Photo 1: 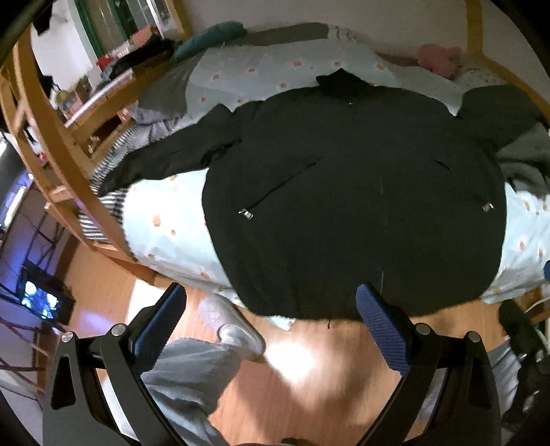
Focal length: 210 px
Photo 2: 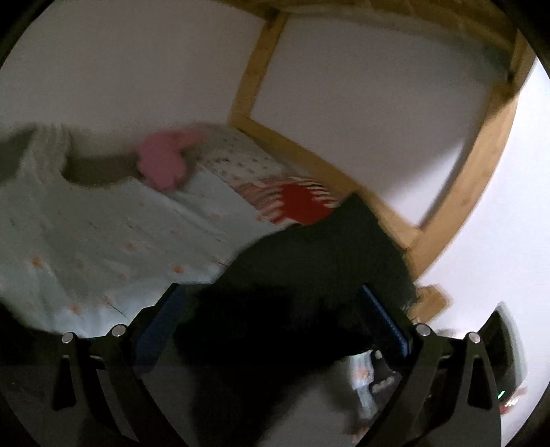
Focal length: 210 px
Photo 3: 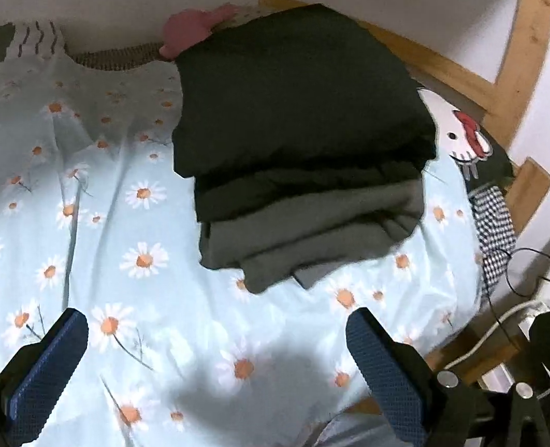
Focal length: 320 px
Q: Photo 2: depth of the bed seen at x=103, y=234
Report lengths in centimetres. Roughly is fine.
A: 42 centimetres
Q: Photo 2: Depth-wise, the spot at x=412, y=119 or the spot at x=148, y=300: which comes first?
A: The spot at x=148, y=300
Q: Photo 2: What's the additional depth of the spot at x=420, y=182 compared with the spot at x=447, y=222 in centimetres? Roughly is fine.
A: 8 centimetres
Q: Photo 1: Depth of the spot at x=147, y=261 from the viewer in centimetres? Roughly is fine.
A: 46 centimetres
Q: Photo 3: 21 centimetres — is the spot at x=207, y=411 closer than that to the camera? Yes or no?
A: No
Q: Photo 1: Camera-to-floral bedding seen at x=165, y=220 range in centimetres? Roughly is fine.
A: 40 centimetres
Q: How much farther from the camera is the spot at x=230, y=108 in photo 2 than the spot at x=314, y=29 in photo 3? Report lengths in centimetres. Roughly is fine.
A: 57 centimetres
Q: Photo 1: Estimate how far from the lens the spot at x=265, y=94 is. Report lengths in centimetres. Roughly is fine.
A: 71 centimetres
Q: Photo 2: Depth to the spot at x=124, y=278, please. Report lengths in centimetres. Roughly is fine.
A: 36 centimetres
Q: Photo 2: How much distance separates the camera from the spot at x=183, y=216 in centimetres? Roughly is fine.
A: 56 centimetres
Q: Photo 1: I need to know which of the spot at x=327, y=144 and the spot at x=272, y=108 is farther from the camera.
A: The spot at x=272, y=108
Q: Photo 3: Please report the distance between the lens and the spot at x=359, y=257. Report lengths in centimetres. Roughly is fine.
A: 49 centimetres
